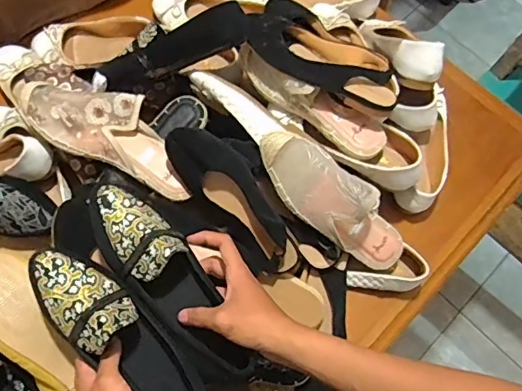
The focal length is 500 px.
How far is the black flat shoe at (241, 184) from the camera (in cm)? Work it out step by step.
Opposite edges: (179, 127), (282, 264)
Physical size across the view: about 22.5 cm
Size in pixels = sqrt((282 - 179)^2 + (264 - 127)^2) = 171 px
Depth = focal length * physical size / size in pixels = 500 * 22.5 / 171 = 65.8 cm
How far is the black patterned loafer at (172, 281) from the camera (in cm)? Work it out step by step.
Opposite edges: (101, 184), (245, 378)
Physical size across the view: about 26.1 cm
Size in pixels = sqrt((245 - 101)^2 + (378 - 184)^2) = 242 px
Depth = focal length * physical size / size in pixels = 500 * 26.1 / 242 = 53.9 cm
